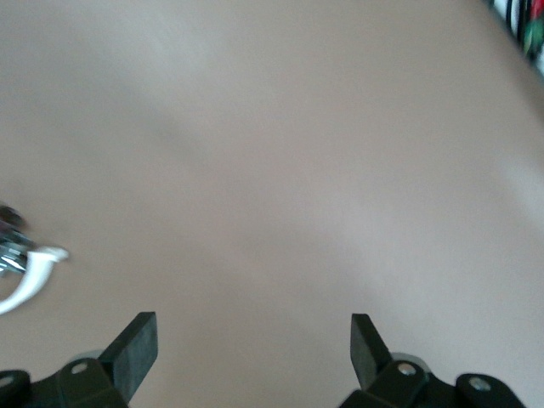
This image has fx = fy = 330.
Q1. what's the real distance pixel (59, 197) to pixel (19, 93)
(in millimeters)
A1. 121 mm

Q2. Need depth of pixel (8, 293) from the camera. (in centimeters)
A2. 39.8 cm

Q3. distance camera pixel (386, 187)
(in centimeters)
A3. 41.6 cm

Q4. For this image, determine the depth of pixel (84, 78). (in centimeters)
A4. 36.6 cm

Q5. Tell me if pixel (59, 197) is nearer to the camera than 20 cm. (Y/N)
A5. N

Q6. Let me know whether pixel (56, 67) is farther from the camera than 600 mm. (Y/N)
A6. N

